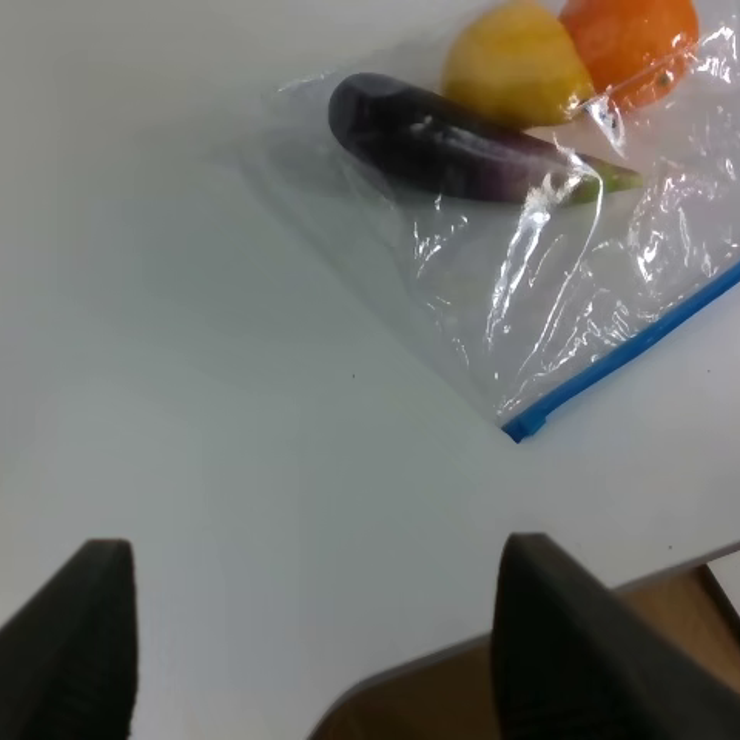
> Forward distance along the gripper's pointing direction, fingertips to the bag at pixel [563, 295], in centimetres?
36.6 cm more.
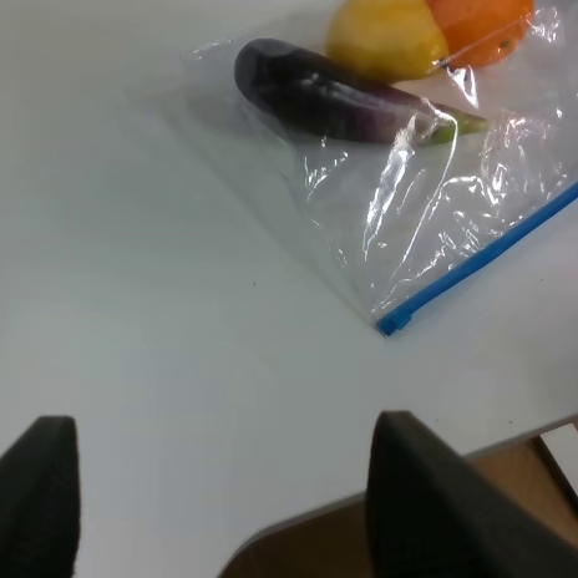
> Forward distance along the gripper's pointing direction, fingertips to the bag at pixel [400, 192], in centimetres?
38.2 cm more.
